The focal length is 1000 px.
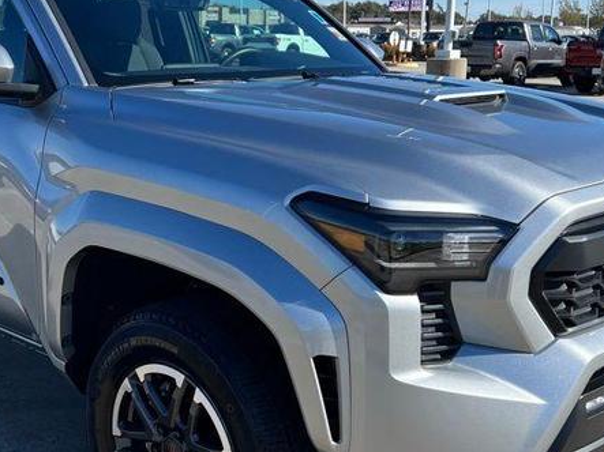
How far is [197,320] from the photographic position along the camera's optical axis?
2.63m

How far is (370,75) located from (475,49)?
23.5 meters

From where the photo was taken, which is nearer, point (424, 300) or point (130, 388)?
point (424, 300)

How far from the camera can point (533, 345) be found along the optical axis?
2359 millimetres

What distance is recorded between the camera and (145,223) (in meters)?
2.73

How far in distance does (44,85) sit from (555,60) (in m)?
25.9

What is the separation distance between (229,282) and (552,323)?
2.56 feet

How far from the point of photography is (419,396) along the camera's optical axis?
7.49 ft

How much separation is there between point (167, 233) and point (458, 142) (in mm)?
798

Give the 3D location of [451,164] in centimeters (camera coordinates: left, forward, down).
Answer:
(-36, 248, -15)

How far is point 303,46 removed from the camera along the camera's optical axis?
4060 millimetres

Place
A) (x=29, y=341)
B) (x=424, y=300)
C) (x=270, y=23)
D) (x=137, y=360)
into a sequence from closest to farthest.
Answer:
(x=424, y=300) → (x=137, y=360) → (x=29, y=341) → (x=270, y=23)

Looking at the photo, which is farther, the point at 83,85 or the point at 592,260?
the point at 83,85

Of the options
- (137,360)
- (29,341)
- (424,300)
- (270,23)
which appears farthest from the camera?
(270,23)

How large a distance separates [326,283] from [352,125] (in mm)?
552

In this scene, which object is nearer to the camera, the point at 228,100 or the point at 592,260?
the point at 592,260

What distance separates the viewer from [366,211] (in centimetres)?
234

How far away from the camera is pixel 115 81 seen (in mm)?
3228

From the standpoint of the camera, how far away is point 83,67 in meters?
3.19

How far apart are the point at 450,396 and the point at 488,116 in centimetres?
103

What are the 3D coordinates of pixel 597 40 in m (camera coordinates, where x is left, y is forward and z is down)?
(-7.40, 25.95, -4.67)

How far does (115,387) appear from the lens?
2.93 meters

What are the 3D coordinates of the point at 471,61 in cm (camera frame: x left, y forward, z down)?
(-439, 2674, -429)
